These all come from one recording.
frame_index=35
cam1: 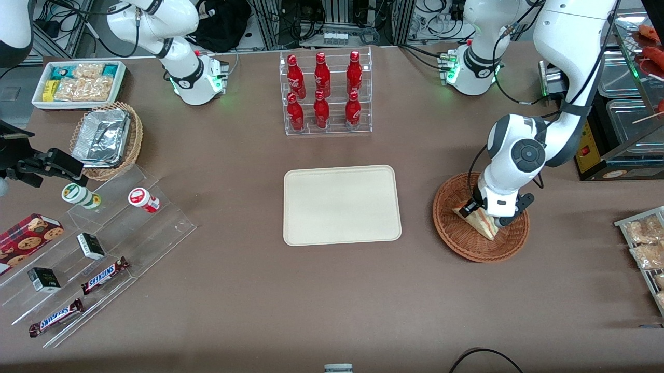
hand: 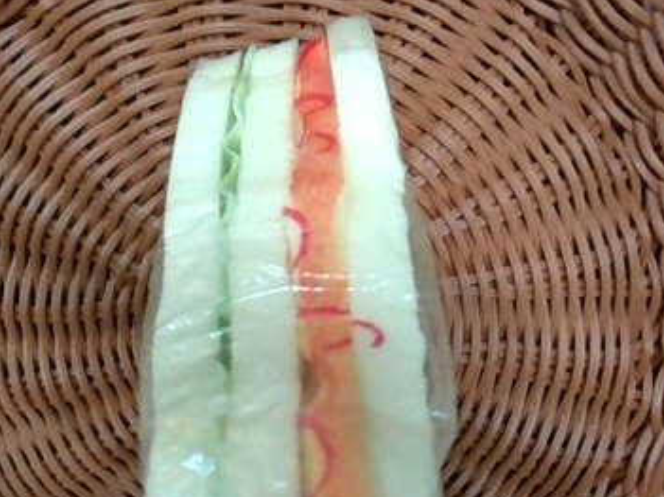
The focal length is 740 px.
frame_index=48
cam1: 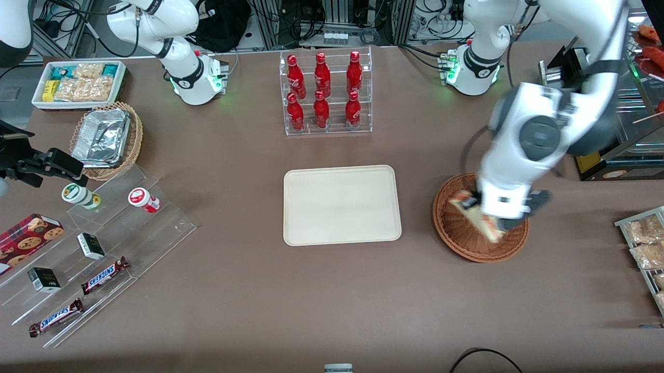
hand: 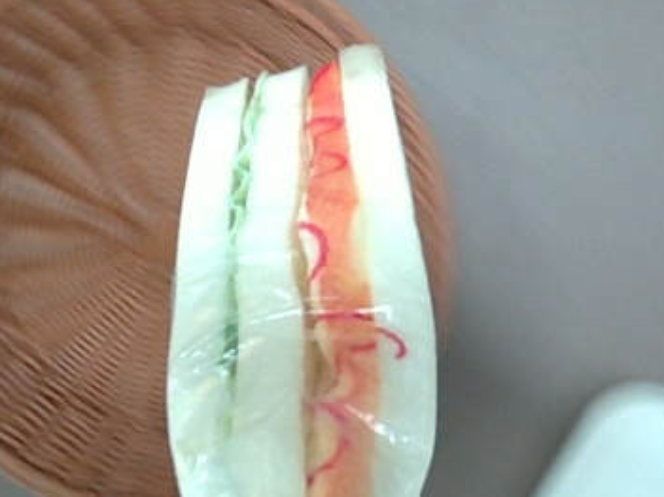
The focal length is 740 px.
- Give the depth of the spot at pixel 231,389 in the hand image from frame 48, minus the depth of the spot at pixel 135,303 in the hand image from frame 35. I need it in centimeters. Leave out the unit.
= -8.0
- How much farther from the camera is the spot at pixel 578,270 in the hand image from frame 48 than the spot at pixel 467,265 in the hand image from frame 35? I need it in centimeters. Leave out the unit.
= 17.6
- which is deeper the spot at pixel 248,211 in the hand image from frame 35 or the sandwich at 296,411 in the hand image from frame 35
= spot at pixel 248,211 in the hand image from frame 35
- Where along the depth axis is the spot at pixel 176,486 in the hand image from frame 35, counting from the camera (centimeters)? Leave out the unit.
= 11.9
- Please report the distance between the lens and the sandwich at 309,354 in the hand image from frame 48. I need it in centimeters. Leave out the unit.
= 13.8
